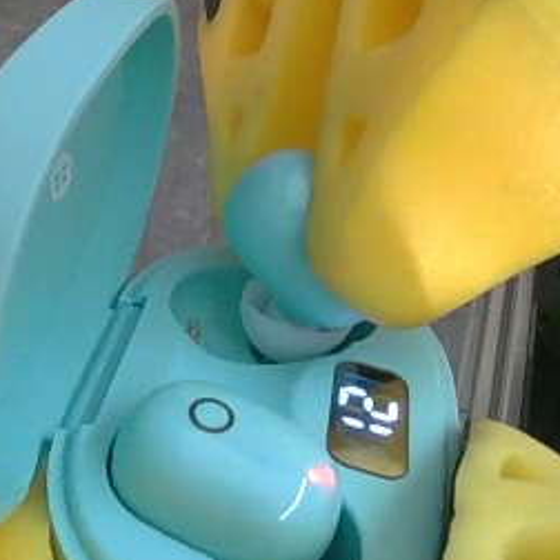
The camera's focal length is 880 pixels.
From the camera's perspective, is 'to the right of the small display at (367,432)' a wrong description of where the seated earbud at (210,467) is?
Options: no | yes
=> yes
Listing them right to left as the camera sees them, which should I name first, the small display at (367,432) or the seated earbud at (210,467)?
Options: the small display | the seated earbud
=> the small display
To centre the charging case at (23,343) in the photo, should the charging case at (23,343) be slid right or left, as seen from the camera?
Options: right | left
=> right
